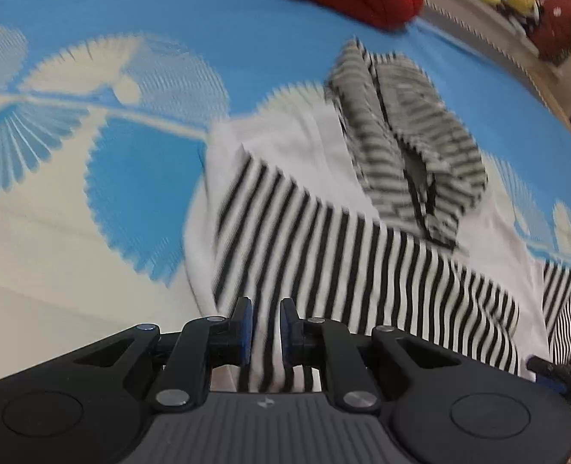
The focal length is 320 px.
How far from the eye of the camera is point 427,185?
336 millimetres

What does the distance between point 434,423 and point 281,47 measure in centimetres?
48.7

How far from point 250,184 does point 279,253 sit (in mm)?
67

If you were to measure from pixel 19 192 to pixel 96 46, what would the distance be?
9.36 inches

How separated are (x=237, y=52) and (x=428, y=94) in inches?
11.07

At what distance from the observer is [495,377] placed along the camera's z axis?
0.060m

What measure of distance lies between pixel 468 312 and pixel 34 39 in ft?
2.271

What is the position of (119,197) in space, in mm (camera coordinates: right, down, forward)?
(-144, -30, 251)

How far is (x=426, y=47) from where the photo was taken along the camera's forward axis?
605 millimetres

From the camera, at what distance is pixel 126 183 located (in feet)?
0.848

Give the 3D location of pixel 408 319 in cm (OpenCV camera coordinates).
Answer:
(11.8, 8.4, 28.4)

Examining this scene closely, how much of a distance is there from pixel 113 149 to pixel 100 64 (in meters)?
0.153

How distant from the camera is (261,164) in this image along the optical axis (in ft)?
0.983

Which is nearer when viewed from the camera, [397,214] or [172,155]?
[172,155]

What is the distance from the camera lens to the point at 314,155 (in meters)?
0.329

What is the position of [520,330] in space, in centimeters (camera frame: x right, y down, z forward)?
(31.6, 13.1, 32.6)

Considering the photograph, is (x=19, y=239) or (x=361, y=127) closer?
(x=19, y=239)

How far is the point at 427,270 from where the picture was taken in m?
0.312

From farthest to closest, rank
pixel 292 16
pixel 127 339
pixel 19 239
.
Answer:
pixel 292 16 > pixel 19 239 > pixel 127 339

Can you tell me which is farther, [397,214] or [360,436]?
[397,214]

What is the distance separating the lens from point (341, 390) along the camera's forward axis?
0.205 feet

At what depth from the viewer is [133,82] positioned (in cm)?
31.1

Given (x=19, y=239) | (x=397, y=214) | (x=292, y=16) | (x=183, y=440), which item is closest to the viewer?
(x=183, y=440)
